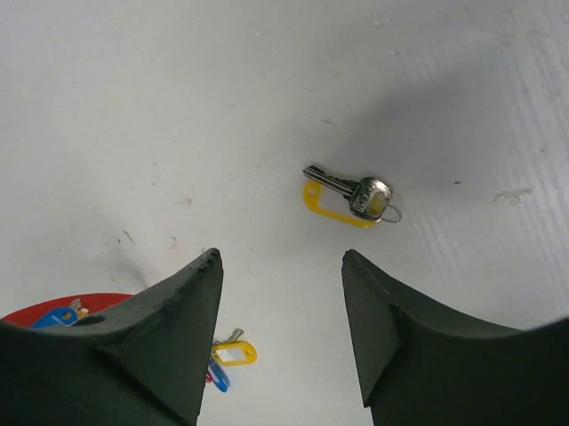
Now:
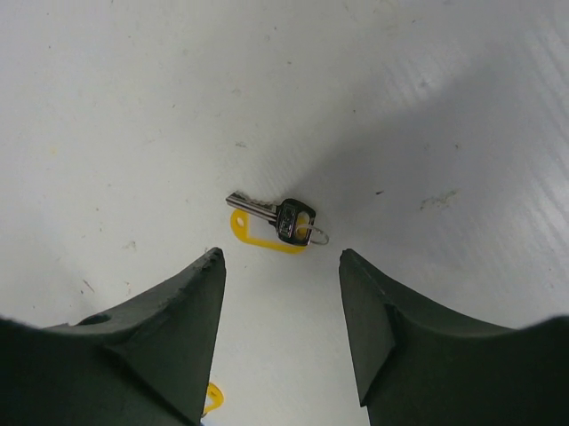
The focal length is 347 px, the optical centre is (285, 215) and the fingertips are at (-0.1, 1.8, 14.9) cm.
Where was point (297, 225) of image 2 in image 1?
[372, 202]
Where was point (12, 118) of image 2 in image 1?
[72, 61]
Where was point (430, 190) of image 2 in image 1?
[506, 185]
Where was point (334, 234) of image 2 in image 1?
[408, 213]
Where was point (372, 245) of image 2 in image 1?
[441, 227]
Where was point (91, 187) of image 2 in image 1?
[151, 141]
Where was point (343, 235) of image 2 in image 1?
[417, 215]
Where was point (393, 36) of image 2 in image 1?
[507, 44]
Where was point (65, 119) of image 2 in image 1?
[136, 71]
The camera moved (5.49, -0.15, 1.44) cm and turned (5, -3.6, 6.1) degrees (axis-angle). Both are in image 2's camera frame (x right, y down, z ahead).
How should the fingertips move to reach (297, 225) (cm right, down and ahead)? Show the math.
In image 1: (372, 202)
Lens distortion: small
With the camera's turn undone = (372, 202) rotated by (-5, 3.6, -6.1) degrees = (395, 222)
Shift in x = 395 - 297 = 98 px
Pixels from centre = 395 - 285 = 110 px
Depth = (focal length · move right - pixels from centre · move ahead) / shift = (347 · 5.49 - 110 · 1.44) / 98 = (1905.03 - 158.4) / 98 = 1746.63 / 98 = 17.8 cm
Right of the camera = (x - centre x) · depth / focal length = (297 - 285) · 17.8 / 347 = 0.6 cm
Down from the camera = (y - centre y) · depth / focal length = (225 - 215) · 17.8 / 347 = 0.5 cm
Offset = (right, down, depth) - fingertips = (0.6, 0.5, 17.8) - (-0.1, 1.8, 14.9) = (0.7, -1.3, 2.9) cm
Between the fingers? no
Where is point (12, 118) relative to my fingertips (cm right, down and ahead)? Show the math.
In image 1: (72, 61)
Lens distortion: small
With the camera's turn undone = (72, 61) rotated by (-5, 3.6, -6.1) degrees = (94, 121)
Shift in x = 94 - 12 = 82 px
Pixels from centre = 94 - 285 = -191 px
Depth = (focal length · move right - pixels from centre · move ahead) / shift = (347 · 5.49 - (-191) · 1.44) / 82 = (1905.03 - (-275.04)) / 82 = 2180.07 / 82 = 26.6 cm
Right of the camera ≈ -21.3 cm
Down from the camera ≈ -7.5 cm
Offset = (right, down, depth) - fingertips = (-21.3, -7.5, 26.6) - (-0.1, 1.8, 14.9) = (-21.2, -9.3, 11.7) cm
Between the fingers? no
